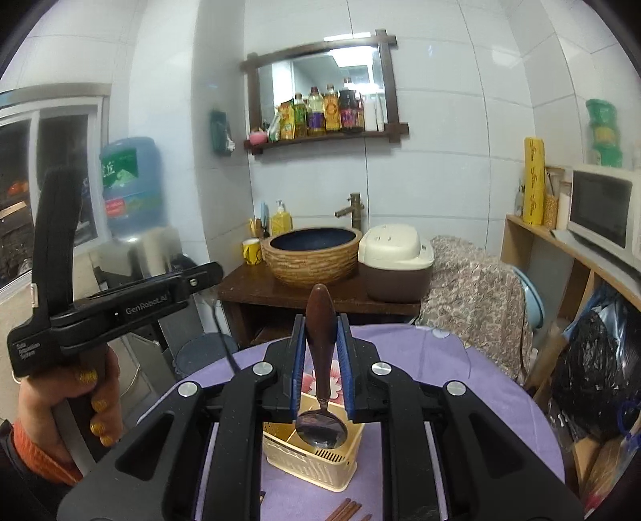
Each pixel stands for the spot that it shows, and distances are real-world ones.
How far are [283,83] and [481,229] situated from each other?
3.928ft

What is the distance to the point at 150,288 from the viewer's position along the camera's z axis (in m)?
0.103

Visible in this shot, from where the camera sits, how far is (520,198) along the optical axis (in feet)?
2.716

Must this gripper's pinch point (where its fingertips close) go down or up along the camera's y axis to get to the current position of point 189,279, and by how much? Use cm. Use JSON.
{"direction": "up", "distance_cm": 2.3}

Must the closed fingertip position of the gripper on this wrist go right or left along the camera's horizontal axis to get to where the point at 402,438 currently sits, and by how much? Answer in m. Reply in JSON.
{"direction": "right", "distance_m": 0.019}

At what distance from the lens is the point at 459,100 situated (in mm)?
803

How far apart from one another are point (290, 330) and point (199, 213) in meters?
0.634

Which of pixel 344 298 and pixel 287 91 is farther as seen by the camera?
pixel 287 91

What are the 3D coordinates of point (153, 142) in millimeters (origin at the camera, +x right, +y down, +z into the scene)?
(-685, -477, 755)

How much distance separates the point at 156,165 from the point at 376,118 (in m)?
0.939

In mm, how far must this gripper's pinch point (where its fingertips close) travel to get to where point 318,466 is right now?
198

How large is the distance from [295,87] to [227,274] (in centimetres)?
94.6

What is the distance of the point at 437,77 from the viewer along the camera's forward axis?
31.18 inches

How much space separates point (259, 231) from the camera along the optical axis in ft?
3.950

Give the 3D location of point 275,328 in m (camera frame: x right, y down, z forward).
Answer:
(-0.209, 0.320, 1.092)

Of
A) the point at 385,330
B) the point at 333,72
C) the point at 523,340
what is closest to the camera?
the point at 385,330

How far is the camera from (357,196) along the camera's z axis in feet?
3.325

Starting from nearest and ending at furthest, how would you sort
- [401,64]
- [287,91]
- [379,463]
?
[379,463] → [401,64] → [287,91]

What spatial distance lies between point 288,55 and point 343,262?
1.012 m

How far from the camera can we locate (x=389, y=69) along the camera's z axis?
818 mm

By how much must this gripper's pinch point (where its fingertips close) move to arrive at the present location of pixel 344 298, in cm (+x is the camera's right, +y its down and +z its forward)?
(7.5, 8.8, 64.5)

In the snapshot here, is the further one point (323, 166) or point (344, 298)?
point (323, 166)

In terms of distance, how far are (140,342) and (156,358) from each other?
4.23 inches

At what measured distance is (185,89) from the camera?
69.1cm

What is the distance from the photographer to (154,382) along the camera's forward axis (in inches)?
38.17

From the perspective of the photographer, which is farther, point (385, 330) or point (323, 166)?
point (323, 166)

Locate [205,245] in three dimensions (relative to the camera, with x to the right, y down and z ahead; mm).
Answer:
(-460, -57, 911)
